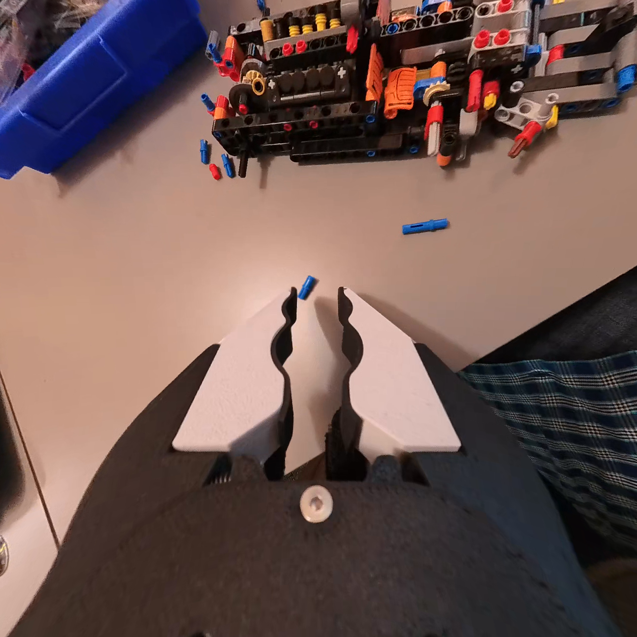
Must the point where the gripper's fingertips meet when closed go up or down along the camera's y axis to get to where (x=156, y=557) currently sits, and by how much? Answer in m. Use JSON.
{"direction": "down", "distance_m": 0.054}

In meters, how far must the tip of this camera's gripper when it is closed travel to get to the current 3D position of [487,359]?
0.202

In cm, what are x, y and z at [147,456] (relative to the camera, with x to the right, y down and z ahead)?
(-3.9, 3.1, 6.0)

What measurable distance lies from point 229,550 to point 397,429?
42 mm

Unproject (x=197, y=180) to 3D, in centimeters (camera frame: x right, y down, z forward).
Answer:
(-9.1, -10.3, 20.0)

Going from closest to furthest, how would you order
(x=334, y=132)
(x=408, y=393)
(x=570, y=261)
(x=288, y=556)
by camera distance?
(x=288, y=556) < (x=408, y=393) < (x=570, y=261) < (x=334, y=132)

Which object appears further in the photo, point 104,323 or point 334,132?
point 104,323

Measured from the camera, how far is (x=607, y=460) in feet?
0.646

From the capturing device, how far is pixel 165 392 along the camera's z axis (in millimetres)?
76

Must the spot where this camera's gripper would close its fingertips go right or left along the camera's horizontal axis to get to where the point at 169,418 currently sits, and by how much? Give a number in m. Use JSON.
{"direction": "left", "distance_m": 0.039}

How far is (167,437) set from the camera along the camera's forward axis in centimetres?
6.4

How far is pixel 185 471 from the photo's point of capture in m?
0.058

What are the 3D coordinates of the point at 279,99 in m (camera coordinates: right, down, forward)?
(-0.022, -0.125, 0.153)

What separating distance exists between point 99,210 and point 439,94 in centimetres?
26.2

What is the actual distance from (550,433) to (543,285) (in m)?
0.165

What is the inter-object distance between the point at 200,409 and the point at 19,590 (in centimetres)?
33.4

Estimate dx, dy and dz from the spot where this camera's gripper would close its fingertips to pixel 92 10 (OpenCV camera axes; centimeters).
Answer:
(-16.5, -21.0, 4.4)

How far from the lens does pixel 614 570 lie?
0.394 feet

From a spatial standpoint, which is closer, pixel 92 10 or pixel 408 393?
pixel 408 393

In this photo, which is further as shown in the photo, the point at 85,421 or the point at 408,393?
the point at 85,421

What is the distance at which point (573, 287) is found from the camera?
0.135m

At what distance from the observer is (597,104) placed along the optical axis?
13.0cm

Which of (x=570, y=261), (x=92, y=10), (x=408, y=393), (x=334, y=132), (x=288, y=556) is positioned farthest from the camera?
(x=92, y=10)

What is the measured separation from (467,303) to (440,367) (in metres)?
0.080

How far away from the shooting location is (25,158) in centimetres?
21.0

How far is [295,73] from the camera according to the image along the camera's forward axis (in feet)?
0.471

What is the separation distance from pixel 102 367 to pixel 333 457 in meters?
0.194
